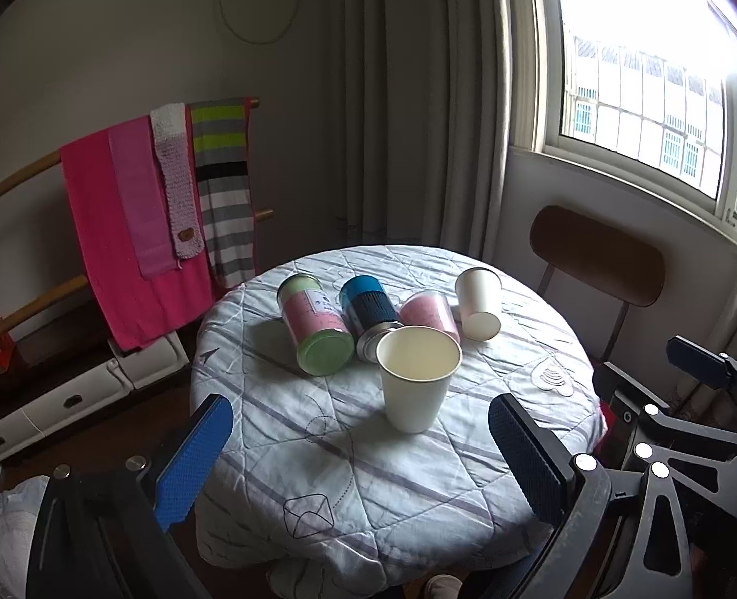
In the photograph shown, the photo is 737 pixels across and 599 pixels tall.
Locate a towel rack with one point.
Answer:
(74,287)

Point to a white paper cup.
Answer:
(418, 379)

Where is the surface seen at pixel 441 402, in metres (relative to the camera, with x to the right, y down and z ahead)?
(0.066, 0.091, 0.261)

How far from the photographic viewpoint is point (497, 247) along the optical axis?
1023 millimetres

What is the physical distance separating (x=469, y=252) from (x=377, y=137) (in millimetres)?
604

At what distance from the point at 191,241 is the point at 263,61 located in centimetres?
92.8

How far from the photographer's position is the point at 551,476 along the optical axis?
6.2cm

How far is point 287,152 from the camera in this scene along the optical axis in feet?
4.472

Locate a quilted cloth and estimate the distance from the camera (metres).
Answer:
[365,479], 0.239 metres

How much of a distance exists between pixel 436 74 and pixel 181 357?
1.465m

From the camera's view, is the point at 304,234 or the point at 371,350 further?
the point at 304,234

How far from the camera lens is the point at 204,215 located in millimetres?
975

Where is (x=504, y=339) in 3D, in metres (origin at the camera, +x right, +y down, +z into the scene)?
(0.190, 0.055, 0.399)

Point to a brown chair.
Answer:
[599,258]

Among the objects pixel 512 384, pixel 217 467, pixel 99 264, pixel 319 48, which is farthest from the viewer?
pixel 319 48

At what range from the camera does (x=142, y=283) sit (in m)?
0.887

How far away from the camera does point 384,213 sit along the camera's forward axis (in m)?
1.342

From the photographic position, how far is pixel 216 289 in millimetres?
1139

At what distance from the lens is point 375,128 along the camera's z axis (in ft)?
3.721

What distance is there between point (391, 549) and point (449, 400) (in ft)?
0.564

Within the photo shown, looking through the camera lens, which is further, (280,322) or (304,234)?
(304,234)
